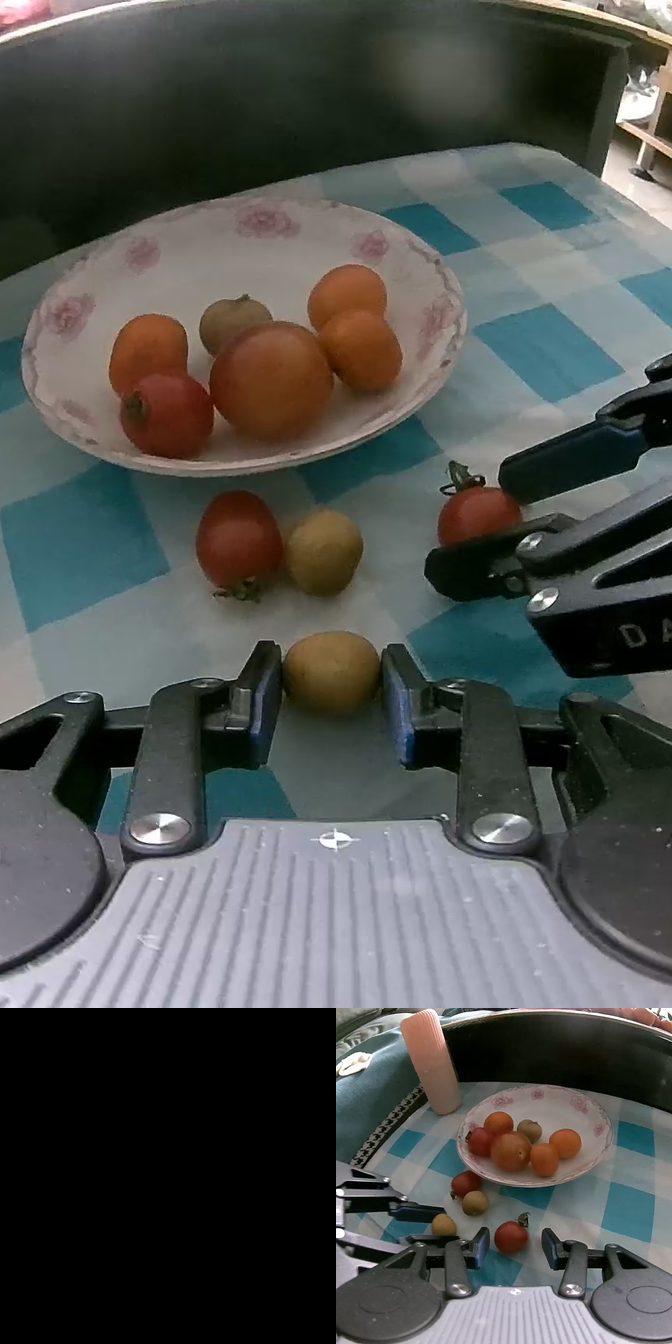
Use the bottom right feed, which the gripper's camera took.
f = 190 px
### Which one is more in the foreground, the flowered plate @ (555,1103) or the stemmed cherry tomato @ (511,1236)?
the stemmed cherry tomato

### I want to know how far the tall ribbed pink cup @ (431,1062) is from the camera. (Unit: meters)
0.224 m

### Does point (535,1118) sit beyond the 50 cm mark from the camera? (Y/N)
N

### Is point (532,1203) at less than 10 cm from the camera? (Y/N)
N

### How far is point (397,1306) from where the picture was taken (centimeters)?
3.8 cm

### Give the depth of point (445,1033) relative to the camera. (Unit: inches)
10.7 in

